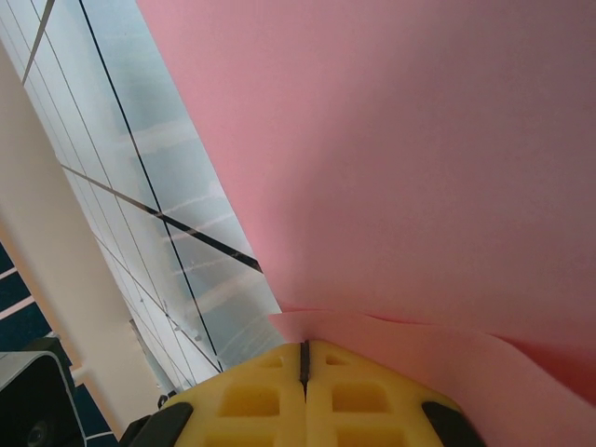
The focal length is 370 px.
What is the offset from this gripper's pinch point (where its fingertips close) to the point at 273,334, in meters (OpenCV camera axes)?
(-0.010, 0.000, 0.026)

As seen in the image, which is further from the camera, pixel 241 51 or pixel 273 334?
pixel 273 334

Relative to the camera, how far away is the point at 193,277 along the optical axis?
17.2 cm

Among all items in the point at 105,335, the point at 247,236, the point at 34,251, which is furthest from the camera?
the point at 105,335

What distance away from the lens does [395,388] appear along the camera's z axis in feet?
0.220

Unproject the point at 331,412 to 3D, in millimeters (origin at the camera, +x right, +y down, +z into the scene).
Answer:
(6, 31, 61)

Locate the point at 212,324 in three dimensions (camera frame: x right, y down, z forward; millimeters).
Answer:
(-41, 47, 179)

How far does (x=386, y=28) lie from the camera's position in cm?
4.5

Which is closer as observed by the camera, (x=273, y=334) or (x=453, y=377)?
(x=453, y=377)

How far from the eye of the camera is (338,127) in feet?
0.187

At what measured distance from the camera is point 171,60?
0.309 ft

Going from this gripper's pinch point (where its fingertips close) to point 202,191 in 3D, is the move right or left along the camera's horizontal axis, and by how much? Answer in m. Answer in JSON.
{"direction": "left", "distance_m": 0.032}

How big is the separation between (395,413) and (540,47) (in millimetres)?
55

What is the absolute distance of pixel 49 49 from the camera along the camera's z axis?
0.219 meters

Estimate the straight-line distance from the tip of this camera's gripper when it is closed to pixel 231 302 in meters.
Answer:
0.055

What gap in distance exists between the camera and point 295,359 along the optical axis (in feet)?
0.259

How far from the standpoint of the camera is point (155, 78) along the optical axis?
10.8 cm

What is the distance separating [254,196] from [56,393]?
85 mm

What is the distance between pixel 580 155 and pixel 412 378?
51 mm

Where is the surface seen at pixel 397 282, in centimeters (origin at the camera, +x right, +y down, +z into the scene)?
(1.7, 1.0, 6.4)

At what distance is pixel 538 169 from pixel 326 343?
0.064 meters

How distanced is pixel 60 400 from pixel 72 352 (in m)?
0.646

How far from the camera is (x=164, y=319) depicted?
0.307 metres

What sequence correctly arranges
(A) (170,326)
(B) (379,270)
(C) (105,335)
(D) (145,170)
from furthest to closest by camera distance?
(C) (105,335), (A) (170,326), (D) (145,170), (B) (379,270)

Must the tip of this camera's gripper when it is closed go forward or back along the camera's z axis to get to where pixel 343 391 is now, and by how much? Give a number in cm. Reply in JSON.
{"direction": "back", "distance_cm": 2.3}

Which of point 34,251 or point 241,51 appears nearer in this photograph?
point 241,51

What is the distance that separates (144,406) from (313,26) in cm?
86.1
